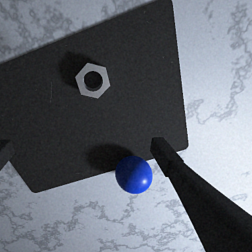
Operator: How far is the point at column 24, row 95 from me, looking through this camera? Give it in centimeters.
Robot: It's roughly 18.7 centimeters from the lens.
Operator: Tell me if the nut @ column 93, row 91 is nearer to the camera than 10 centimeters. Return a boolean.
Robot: False
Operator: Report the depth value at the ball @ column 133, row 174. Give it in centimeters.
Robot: It's about 21.8 centimeters away.
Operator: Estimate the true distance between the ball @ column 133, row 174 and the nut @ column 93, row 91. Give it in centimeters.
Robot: My estimate is 12.7 centimeters.
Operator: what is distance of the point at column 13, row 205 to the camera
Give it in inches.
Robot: Close to 10.4 inches.
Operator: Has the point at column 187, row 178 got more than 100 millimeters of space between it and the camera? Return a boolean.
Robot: False
